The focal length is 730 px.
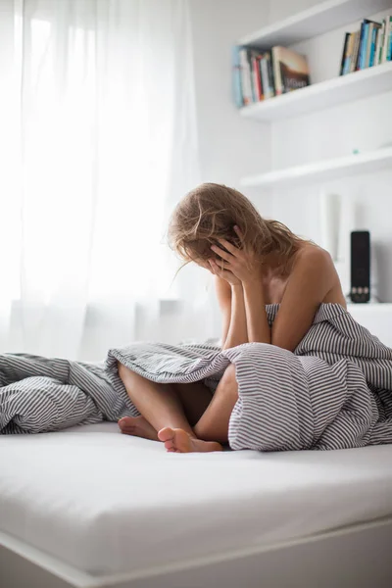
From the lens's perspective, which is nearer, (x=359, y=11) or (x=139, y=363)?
(x=139, y=363)

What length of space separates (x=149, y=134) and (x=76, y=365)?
1552mm

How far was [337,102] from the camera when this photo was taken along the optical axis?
3111 mm

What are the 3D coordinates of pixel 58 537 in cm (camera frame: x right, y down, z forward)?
(-16, 28, 85)

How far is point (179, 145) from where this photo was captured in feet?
10.2

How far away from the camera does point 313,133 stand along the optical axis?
3.25 meters

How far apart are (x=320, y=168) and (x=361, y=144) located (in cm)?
23

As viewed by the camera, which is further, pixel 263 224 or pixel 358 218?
pixel 358 218

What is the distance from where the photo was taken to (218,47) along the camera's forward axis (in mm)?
3312

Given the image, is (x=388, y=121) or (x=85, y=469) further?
(x=388, y=121)

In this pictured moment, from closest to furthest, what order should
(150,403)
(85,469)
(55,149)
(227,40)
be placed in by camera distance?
(85,469)
(150,403)
(55,149)
(227,40)

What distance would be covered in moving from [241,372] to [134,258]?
1.75m

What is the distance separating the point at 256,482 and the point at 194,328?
2.18 metres

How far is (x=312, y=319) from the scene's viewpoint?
1.64m

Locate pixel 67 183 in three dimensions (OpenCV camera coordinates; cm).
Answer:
(-49, -42, 279)

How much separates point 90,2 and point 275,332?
72.3 inches

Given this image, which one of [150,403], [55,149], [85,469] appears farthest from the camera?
[55,149]

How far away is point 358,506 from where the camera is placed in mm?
1003

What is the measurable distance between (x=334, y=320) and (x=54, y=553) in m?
0.88

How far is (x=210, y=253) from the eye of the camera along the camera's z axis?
1.73 m

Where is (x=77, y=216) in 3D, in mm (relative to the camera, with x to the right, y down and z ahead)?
(-455, -300, 2814)

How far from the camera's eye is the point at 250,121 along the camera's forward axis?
11.2 ft

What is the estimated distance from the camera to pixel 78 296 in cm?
279
